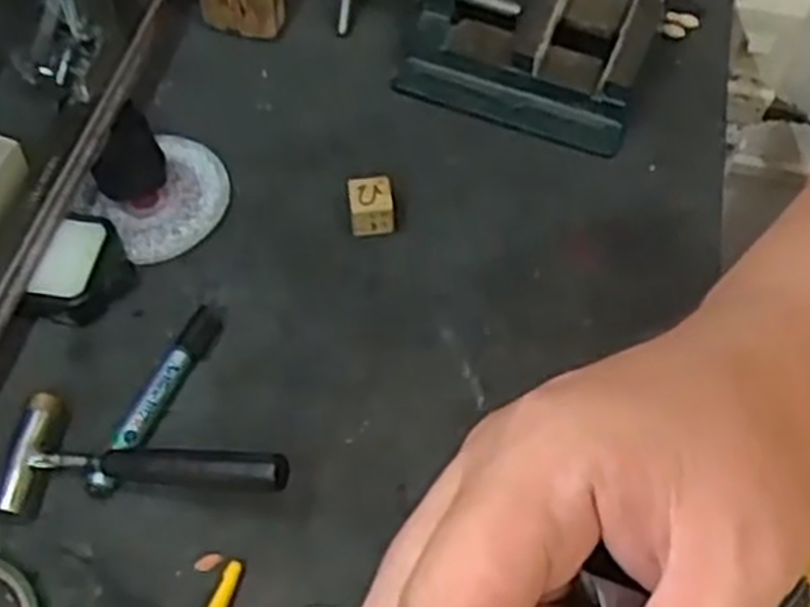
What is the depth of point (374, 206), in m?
0.713
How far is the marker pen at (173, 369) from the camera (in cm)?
65.8
